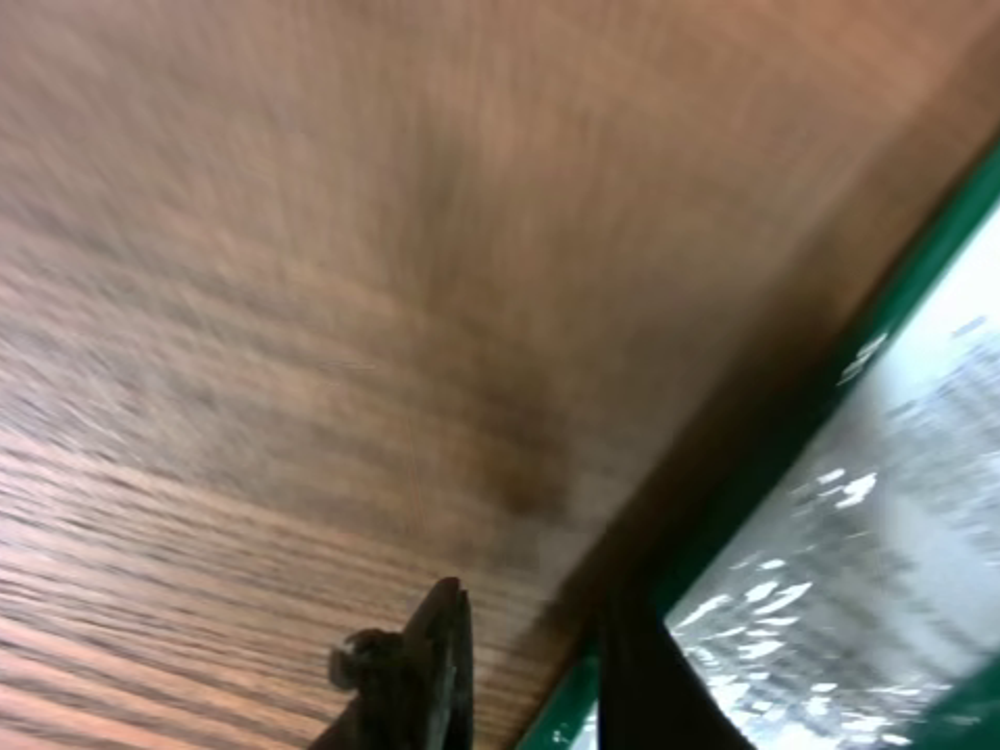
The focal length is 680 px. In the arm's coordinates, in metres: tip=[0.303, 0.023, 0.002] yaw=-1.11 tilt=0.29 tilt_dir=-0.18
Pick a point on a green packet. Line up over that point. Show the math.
Green packet: at (930, 590)
Where the gripper would land: (521, 567)
Gap right in the image ~ 0.077 m
Gap up in the image ~ -0.011 m
Image right, in the arm's axes = (cos(yaw), sin(yaw)) = (cos(-1.11), sin(-1.11)) = (0.445, -0.896)
Image up, in the arm's axes = (-sin(yaw), cos(yaw)) = (0.896, 0.445)
Move = gap right * image right + gap up * image up = 0.077 * (0.445, -0.896) + (-0.011) * (0.896, 0.445) = (0.024, -0.074) m
Goal = tip + move = (0.303, 0.023) + (0.024, -0.074) = (0.327, -0.051) m
Length of the move = sqrt(0.024**2 + (-0.074)**2) = 0.078 m
Lined up before moving (within 0.02 m)? 0.078 >= 0.02, so no
